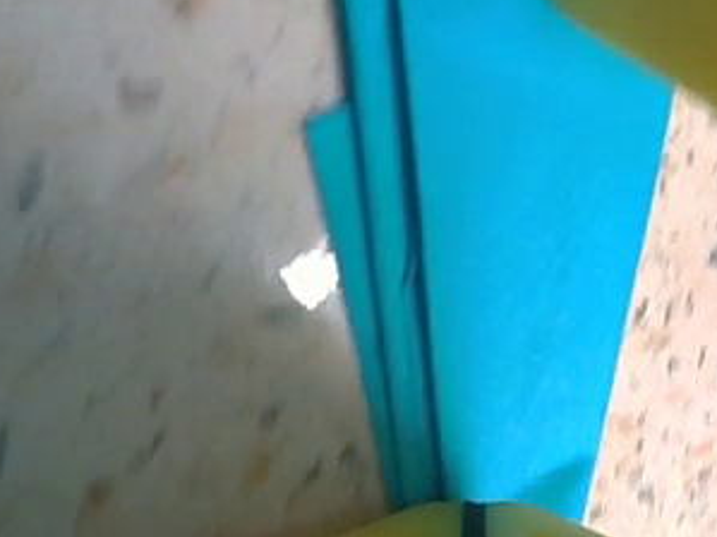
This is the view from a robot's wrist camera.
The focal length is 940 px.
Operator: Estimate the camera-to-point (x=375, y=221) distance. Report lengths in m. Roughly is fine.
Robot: Roughly 0.08 meters.
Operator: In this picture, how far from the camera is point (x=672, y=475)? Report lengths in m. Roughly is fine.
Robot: That's 0.12 meters.
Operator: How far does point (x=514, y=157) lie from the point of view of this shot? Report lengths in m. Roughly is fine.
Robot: 0.08 meters from the camera.
